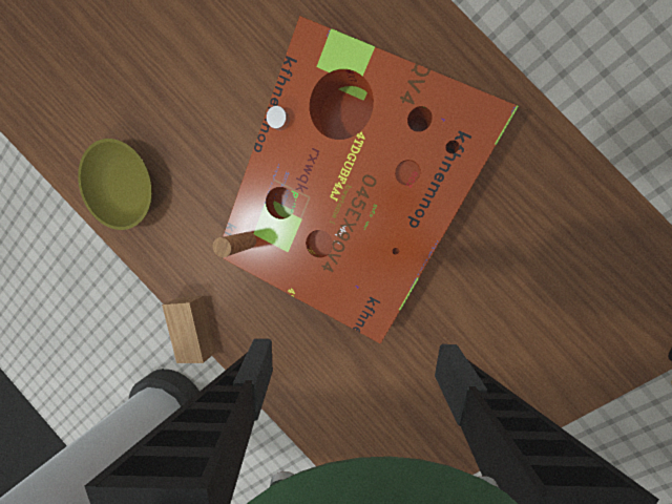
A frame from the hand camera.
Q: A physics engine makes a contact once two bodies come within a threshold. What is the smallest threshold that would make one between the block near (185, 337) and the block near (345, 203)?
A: 69mm
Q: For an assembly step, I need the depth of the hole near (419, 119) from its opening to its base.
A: 27mm
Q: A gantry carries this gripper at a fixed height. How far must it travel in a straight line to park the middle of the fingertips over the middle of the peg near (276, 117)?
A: 142mm
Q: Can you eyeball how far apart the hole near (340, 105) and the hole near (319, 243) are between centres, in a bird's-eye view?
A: 103mm
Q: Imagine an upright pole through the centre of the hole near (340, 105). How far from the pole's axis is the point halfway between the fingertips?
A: 131mm
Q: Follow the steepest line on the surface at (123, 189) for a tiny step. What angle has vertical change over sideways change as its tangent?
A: 0 deg
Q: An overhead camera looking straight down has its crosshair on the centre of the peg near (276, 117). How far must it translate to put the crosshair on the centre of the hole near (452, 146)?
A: 126mm
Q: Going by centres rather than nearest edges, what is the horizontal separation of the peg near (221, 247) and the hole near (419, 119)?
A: 161mm
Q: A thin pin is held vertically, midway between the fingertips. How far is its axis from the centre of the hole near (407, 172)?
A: 82mm
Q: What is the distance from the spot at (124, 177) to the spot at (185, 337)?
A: 175mm
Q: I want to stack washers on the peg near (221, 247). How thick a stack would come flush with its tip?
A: 37mm
